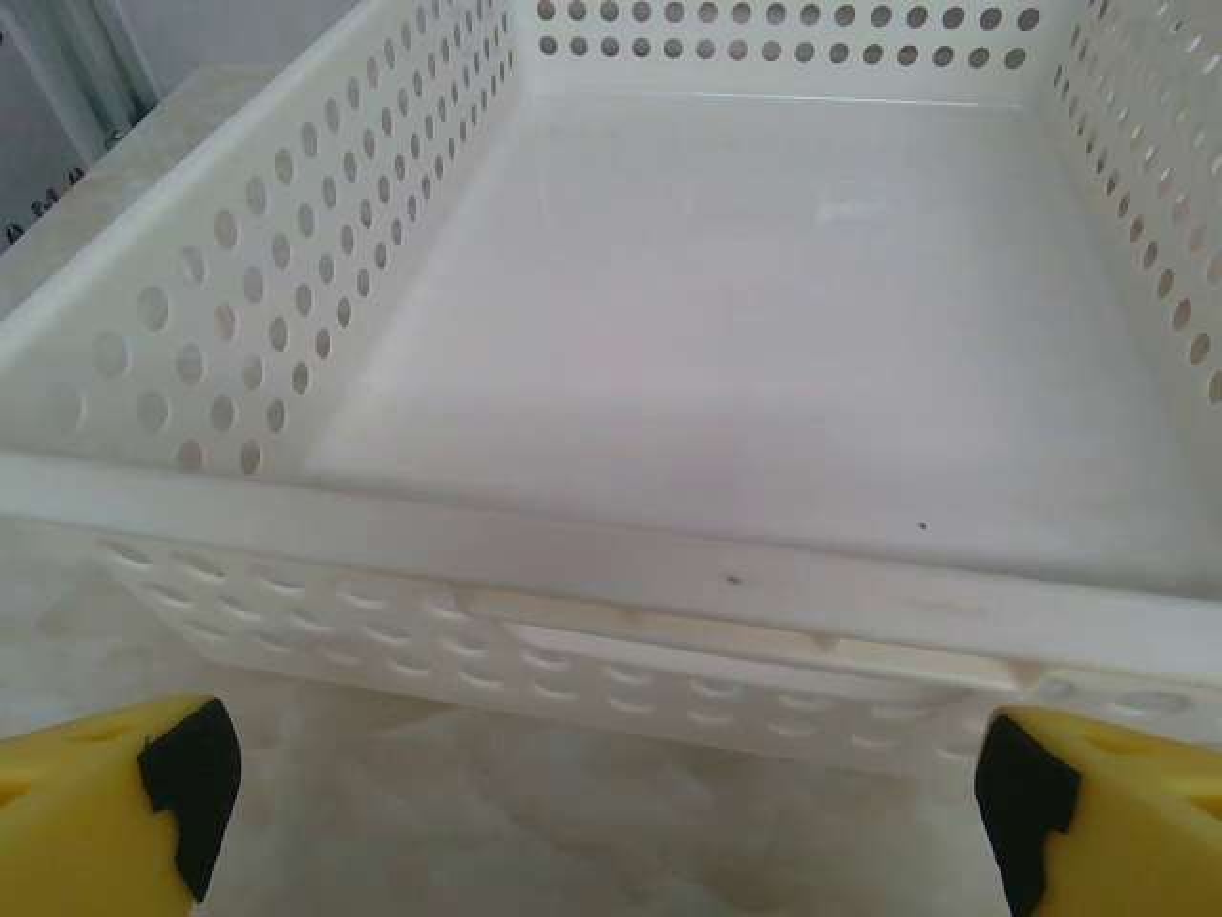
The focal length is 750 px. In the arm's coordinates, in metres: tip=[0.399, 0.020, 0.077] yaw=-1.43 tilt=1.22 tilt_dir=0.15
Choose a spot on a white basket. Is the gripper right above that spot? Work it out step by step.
White basket: pixel (579, 363)
Spot straight below the gripper: (607, 880)
Error right in the image ≈ -0.009 m
Error up in the image ≈ 0.142 m
Image right, in the arm's axes = (cos(yaw), sin(yaw)) = (cos(-1.43), sin(-1.43)) = (0.140, -0.990)
Image up, in the arm's axes = (-sin(yaw), cos(yaw)) = (0.990, 0.140)
Move = error right × image right + error up × image up = -0.009 × (0.140, -0.990) + 0.142 × (0.990, 0.140) = (0.139, 0.029) m
Target = tip + move = (0.399, 0.020) + (0.139, 0.029) = (0.538, 0.049) m
Distance to move = √(0.139² + 0.029²) = 0.142 m
Lined up (within 0.02 m)? 0.142 ≥ 0.02, so no
